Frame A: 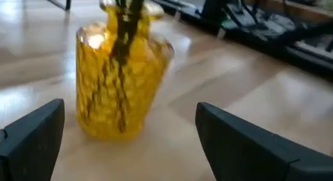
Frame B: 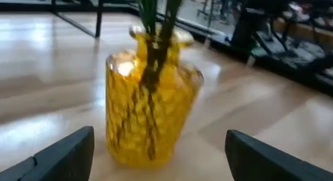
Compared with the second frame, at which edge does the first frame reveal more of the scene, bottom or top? bottom
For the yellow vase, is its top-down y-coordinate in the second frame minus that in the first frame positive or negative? positive
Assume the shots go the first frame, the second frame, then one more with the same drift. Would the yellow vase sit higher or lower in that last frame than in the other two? lower
